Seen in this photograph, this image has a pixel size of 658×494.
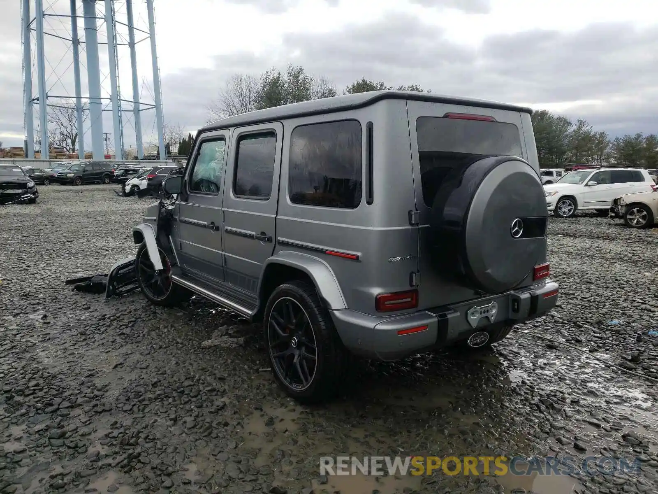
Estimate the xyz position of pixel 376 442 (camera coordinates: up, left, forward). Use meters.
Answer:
(-1.22, -0.30, 2.91)

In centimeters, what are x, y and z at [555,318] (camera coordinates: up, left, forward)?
(-79, -251, 516)

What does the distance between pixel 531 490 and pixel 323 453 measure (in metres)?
1.15

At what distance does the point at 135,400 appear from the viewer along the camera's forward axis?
3428mm

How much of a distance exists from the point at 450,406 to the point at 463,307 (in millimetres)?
748

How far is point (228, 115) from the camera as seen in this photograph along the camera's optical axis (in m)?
44.4

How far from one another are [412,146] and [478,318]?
1243 millimetres

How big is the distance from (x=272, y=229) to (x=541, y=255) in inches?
77.8

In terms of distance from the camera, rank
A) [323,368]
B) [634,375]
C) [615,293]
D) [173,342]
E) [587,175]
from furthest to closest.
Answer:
1. [587,175]
2. [615,293]
3. [173,342]
4. [634,375]
5. [323,368]

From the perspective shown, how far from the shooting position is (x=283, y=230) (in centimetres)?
349

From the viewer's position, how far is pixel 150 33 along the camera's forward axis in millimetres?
41562

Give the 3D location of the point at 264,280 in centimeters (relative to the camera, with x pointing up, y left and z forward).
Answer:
(-26, 49, 356)

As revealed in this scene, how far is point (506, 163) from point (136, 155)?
74.3 metres

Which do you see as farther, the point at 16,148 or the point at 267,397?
the point at 16,148

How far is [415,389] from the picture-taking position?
11.7ft

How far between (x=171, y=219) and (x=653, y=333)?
203 inches

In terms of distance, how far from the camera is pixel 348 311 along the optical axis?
294 cm

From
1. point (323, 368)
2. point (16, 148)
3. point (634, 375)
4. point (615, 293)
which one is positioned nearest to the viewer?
point (323, 368)

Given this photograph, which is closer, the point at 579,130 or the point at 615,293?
the point at 615,293

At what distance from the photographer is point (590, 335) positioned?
4.65m

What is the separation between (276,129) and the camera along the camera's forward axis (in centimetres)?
364

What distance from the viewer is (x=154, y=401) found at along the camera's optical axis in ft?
11.2

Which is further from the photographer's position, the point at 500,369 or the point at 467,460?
the point at 500,369
